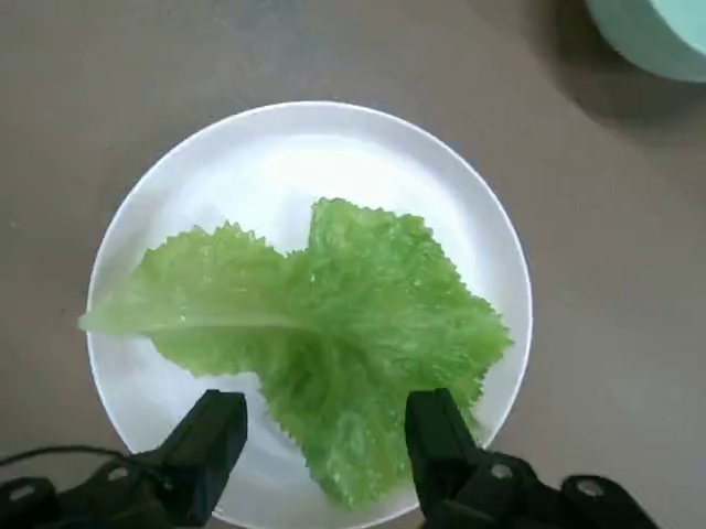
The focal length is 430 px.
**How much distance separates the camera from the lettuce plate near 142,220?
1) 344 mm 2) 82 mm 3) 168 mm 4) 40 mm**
3) 168 mm

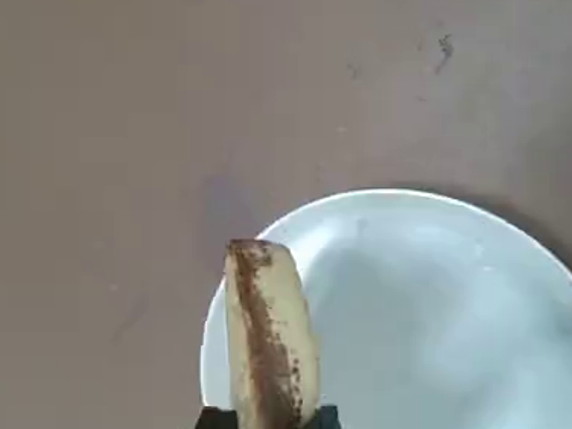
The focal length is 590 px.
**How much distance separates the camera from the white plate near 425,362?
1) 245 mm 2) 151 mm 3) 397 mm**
1) 245 mm

